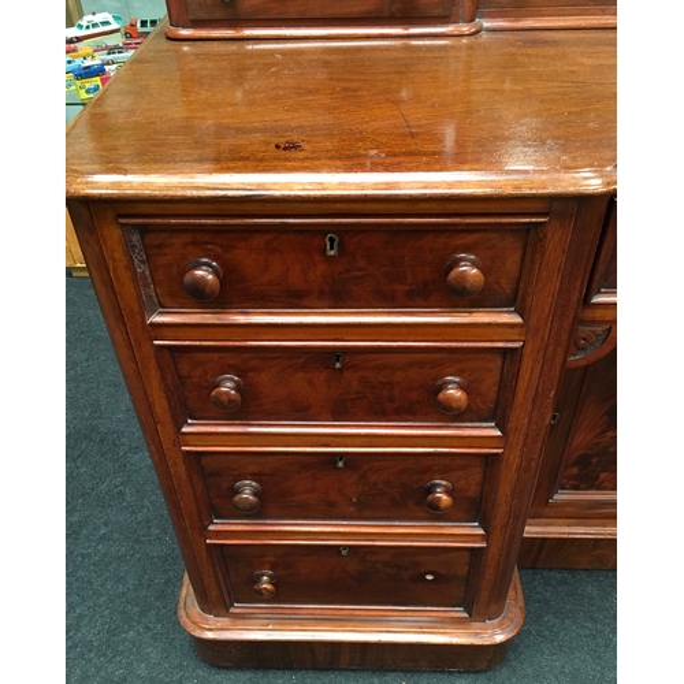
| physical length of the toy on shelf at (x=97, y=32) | 0.10 m |
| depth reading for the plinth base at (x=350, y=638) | 1.26 m |
